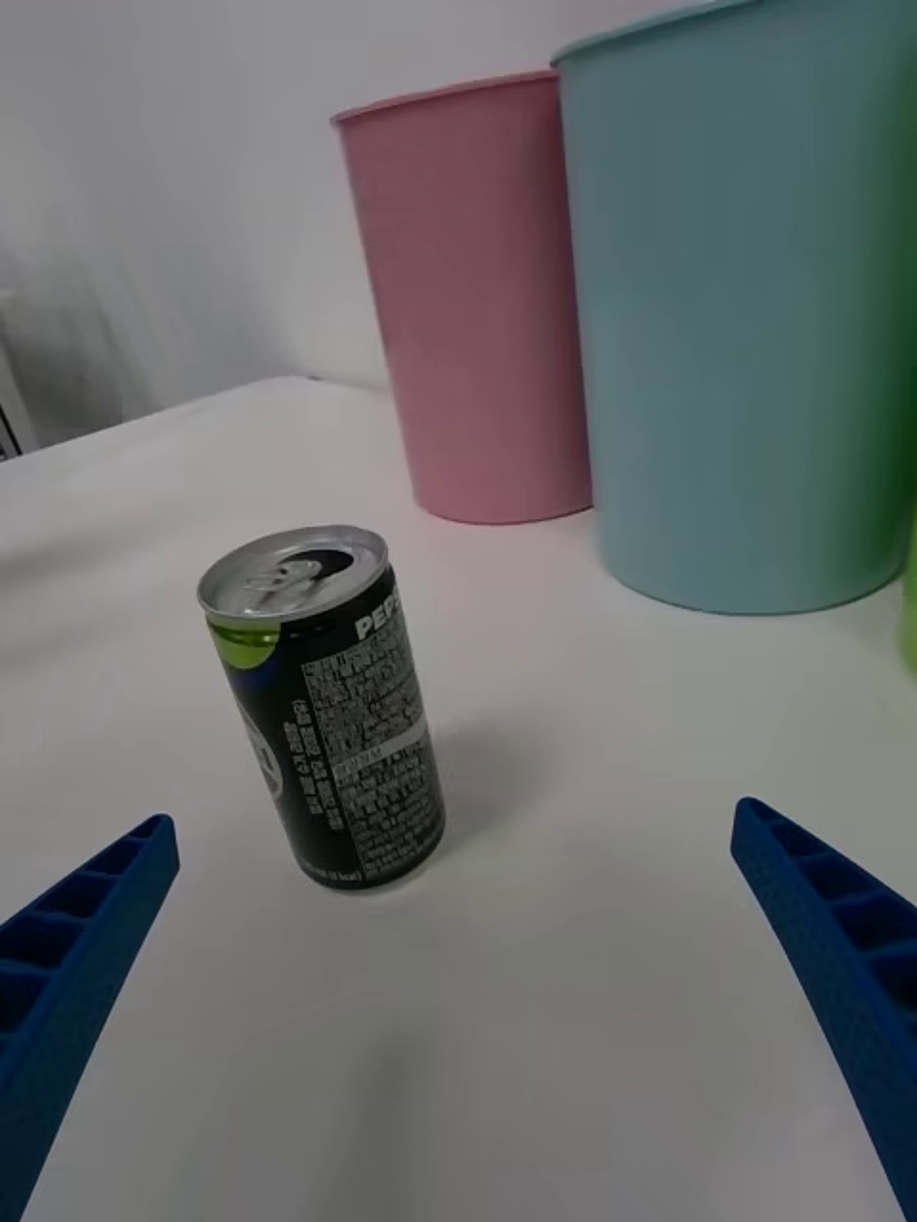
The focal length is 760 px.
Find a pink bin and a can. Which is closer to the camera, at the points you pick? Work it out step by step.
Pink bin: at (463, 222), depth ≈ 36.1 cm
Can: at (316, 652), depth ≈ 19.0 cm
Depths: 19.0 < 36.1
Closer to the camera: can
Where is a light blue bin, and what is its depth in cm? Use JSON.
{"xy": [746, 226], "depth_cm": 25.5}
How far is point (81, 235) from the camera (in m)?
1.278
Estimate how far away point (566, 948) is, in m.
0.209
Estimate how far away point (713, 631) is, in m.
0.329
